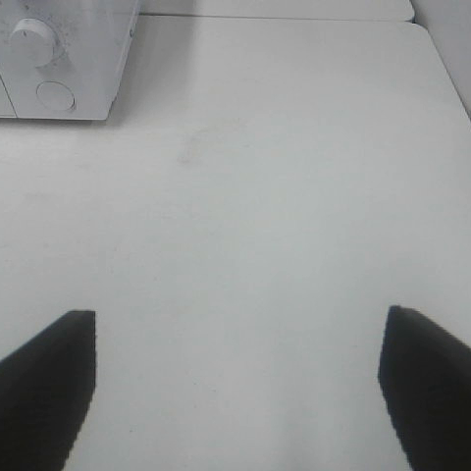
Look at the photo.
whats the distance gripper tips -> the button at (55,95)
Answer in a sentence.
Distance is 43.4 centimetres.
